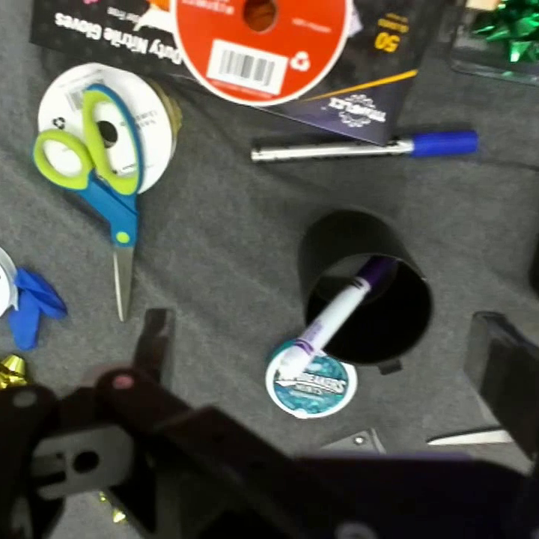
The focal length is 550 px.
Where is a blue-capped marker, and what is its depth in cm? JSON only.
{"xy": [451, 143], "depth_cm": 39.7}
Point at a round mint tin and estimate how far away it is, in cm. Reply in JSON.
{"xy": [311, 395], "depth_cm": 49.2}
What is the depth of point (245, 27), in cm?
30.8
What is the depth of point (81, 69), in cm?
38.8
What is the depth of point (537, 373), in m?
0.128
